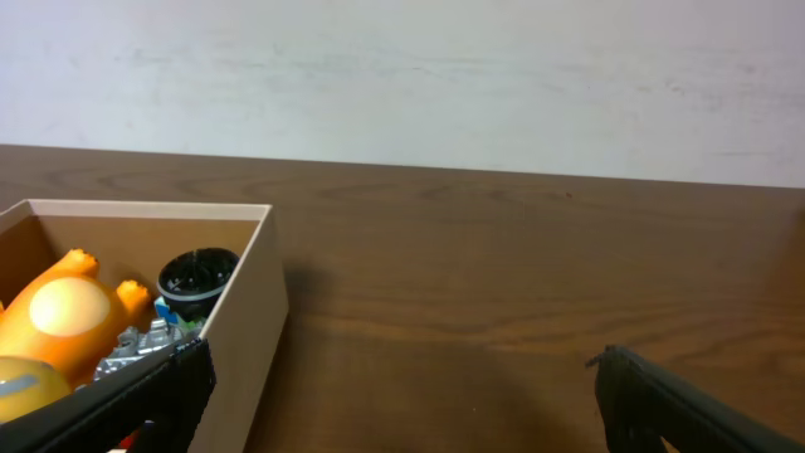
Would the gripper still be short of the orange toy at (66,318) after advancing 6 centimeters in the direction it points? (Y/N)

Y

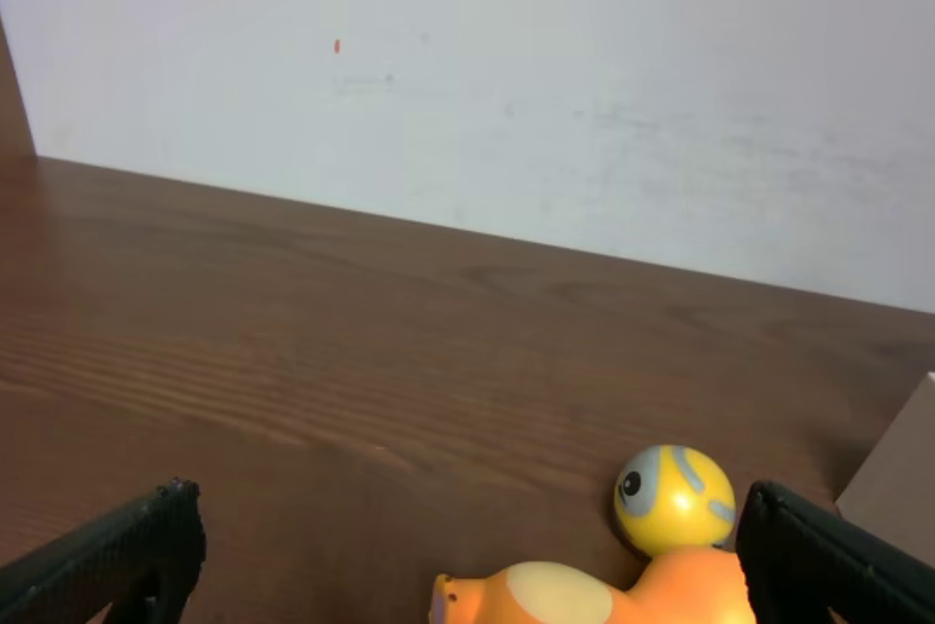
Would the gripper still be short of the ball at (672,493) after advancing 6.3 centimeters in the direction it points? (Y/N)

Y

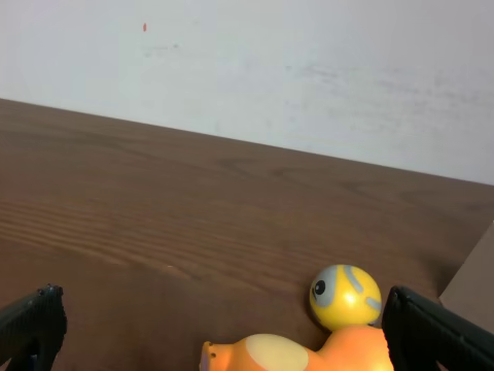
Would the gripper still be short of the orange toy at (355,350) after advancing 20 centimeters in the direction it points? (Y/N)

N

